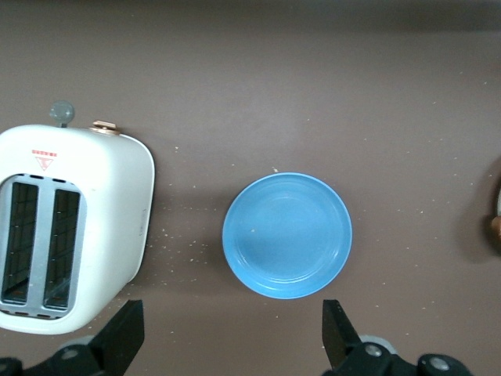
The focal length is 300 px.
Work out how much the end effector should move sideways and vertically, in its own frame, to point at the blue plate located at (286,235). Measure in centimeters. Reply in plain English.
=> To center the blue plate located at (286,235) on the tool axis, the gripper moves 6.3 cm right and 3.5 cm down.
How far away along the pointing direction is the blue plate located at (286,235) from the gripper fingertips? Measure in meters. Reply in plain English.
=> Counting only the direction the gripper points, the blue plate located at (286,235) is ahead of the jaw tips by 0.316 m.
